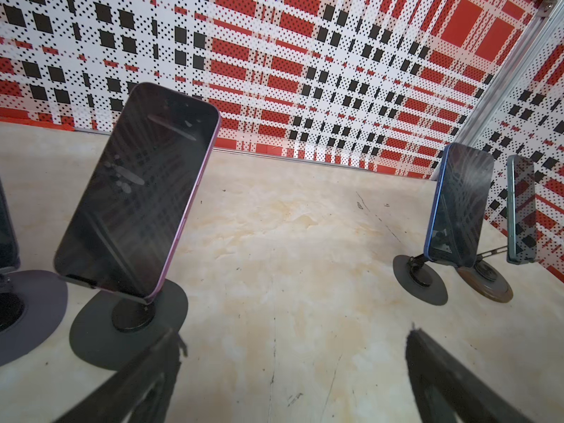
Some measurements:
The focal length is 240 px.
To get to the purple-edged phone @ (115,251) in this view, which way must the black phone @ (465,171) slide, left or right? left
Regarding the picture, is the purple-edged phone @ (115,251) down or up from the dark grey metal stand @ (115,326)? up
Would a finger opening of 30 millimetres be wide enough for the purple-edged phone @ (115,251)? No.
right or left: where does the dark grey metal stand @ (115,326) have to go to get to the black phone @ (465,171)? right
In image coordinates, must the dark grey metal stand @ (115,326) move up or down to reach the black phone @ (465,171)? up
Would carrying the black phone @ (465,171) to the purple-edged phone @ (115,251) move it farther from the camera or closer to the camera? closer
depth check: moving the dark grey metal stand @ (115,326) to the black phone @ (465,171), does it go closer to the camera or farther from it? farther
